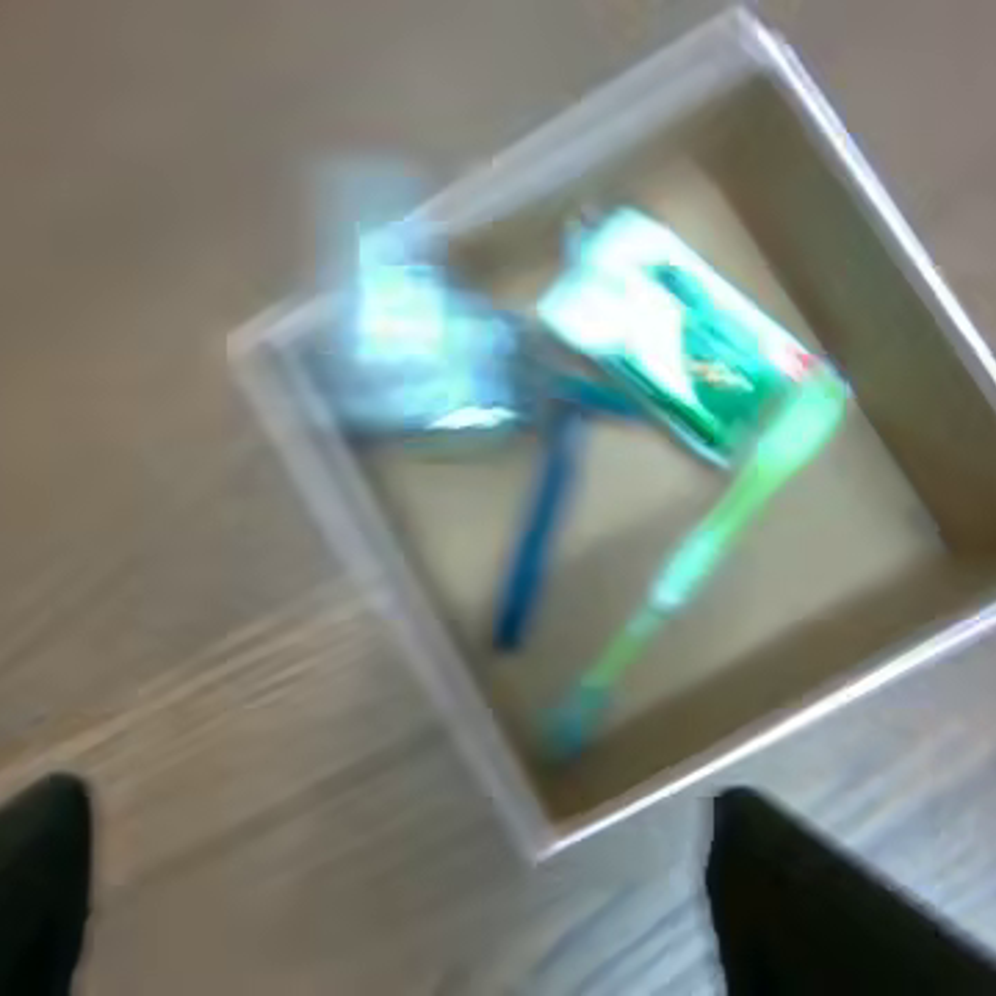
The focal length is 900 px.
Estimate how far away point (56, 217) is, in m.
0.42
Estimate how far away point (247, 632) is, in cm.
39.4
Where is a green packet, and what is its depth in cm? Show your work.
Pixel: (640, 305)
Edge pixels: (573, 248), (768, 416)
Size in pixels = √((768 − 573)² + (416 − 248)²) = 257 px
True size ≈ 9.8 cm
Distance = focal length × true size / size in pixels = 900 × 9.8 / 257 = 34.3 cm
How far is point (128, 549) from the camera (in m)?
0.41
